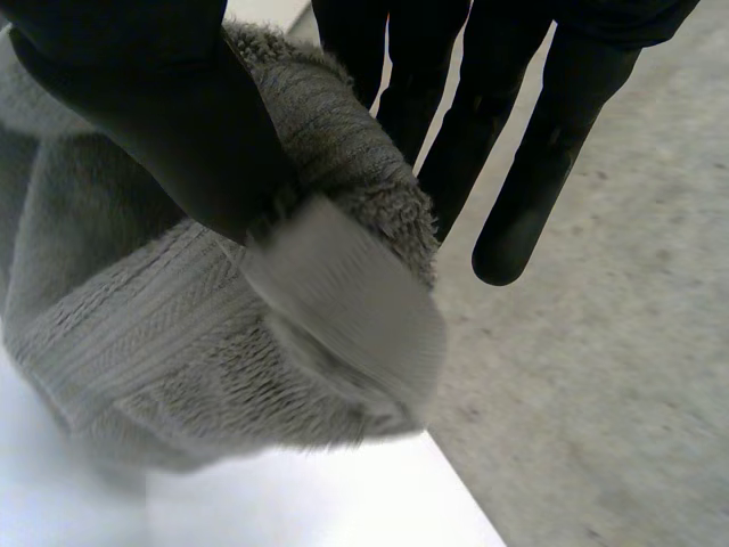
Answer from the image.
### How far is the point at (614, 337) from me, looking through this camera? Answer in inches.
Roughly 21.9 in from the viewpoint.

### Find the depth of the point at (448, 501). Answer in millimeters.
It's roughly 579 mm from the lens.

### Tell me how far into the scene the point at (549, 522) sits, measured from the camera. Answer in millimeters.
About 586 mm.

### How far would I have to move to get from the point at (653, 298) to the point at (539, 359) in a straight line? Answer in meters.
I get 0.157 m.

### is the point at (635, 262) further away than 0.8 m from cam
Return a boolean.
false

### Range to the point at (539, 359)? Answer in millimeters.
606 mm.

